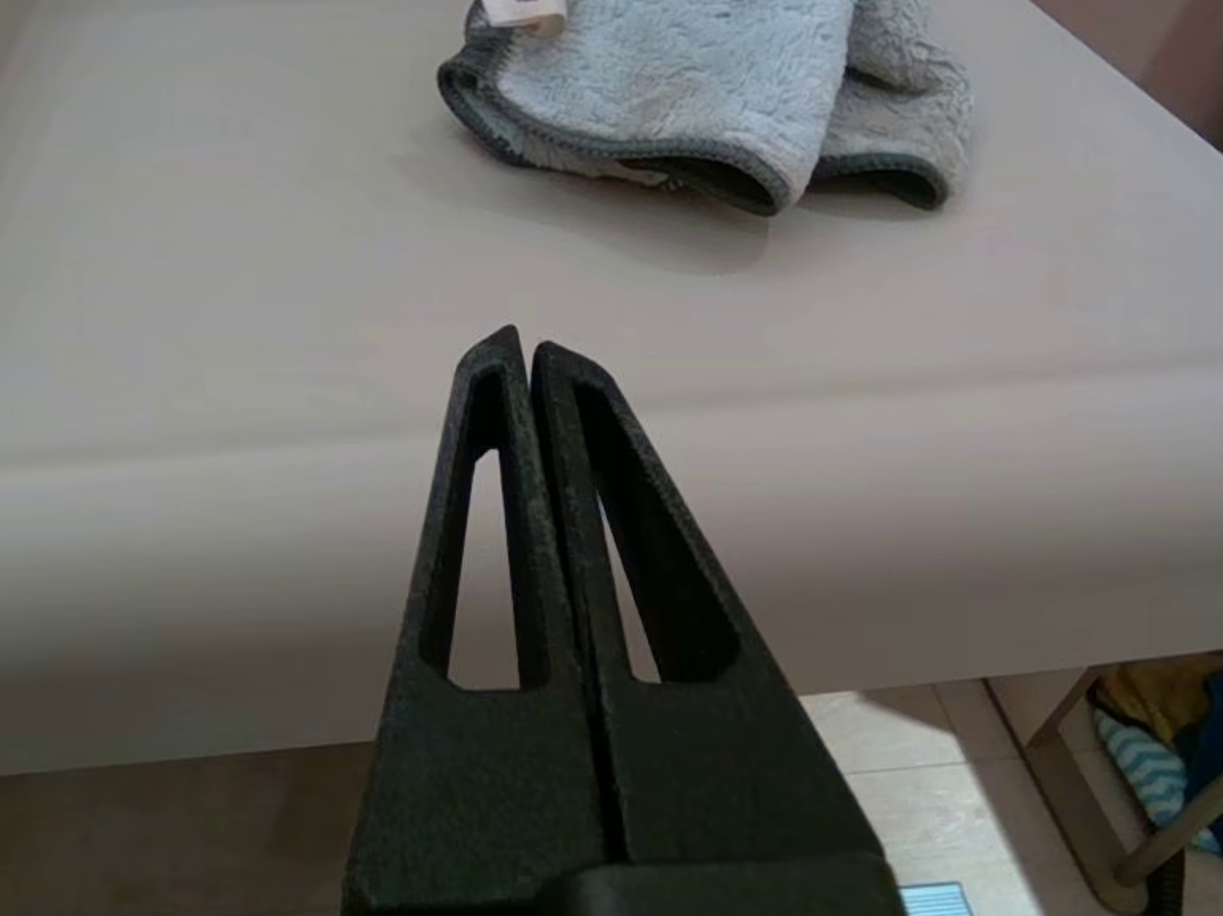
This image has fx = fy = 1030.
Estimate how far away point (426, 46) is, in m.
0.35
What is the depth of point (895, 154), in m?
0.27
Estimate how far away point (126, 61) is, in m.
0.35
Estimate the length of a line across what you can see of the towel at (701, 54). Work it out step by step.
Physical span ≈ 14.3 cm
Opposite edges: (443, 67), (930, 44)
Span in pixels = √((930 − 443)² + (67 − 44)²) = 488 px
